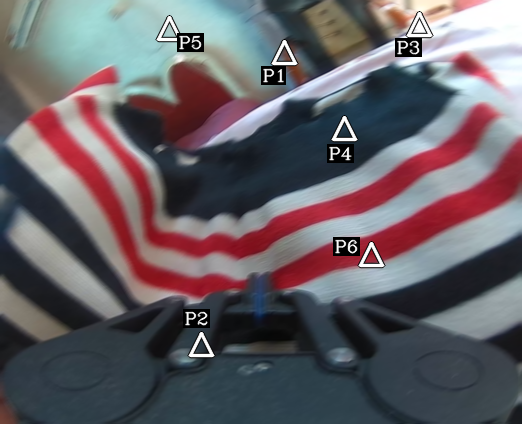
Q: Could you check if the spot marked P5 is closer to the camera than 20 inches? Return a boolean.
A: False
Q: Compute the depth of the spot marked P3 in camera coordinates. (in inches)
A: 34.4
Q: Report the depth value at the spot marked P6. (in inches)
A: 5.2
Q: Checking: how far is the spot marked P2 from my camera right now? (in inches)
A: 2.4
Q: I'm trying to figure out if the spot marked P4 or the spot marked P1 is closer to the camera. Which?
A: spot marked P4
